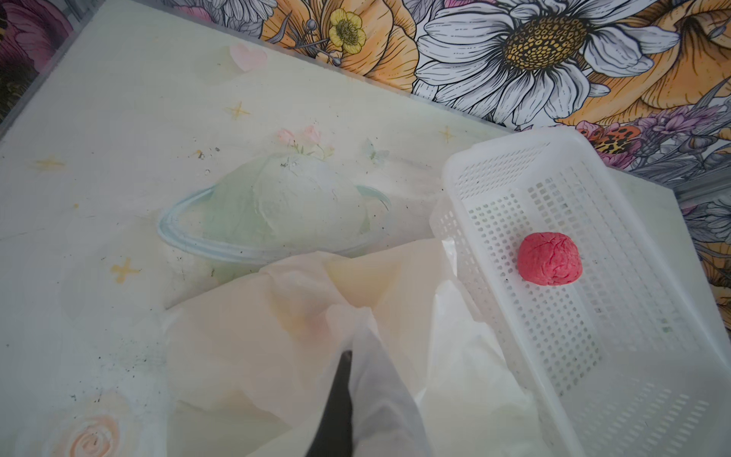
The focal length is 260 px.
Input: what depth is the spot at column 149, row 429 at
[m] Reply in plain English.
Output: 0.223m.
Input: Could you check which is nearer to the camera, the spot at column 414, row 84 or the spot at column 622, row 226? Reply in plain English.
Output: The spot at column 622, row 226, by the look of it.
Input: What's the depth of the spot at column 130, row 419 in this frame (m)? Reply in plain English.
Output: Its depth is about 0.222m.
